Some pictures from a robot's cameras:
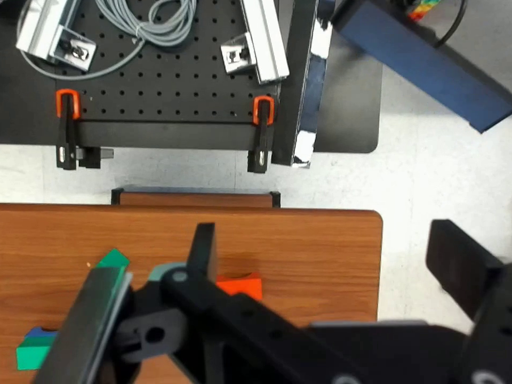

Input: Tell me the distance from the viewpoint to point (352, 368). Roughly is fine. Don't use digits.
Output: Seventy-one millimetres
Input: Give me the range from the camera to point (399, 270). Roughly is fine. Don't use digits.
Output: One thousand three hundred fifty-six millimetres
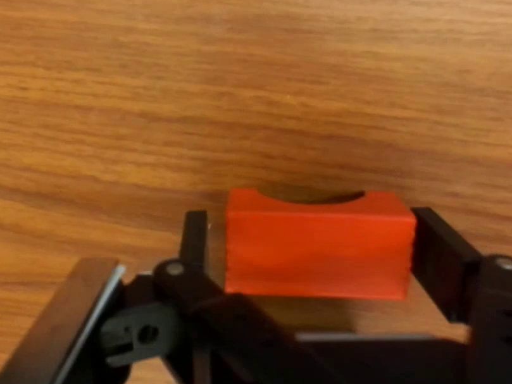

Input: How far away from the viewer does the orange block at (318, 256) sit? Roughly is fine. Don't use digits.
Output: One hundred fifty-two millimetres
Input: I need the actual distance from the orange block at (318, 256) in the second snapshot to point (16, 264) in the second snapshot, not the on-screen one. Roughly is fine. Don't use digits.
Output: One hundred twenty-five millimetres
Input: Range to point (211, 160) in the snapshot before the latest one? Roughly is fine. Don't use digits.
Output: One thousand two hundred seventy-nine millimetres
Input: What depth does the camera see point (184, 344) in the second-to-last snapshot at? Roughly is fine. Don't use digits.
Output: One hundred fifteen millimetres
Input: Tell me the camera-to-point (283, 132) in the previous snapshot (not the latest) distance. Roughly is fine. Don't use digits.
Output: Five hundred sixty millimetres
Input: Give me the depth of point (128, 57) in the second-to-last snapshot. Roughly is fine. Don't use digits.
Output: Five hundred fifty millimetres
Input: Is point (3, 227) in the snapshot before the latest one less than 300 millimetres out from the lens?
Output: No
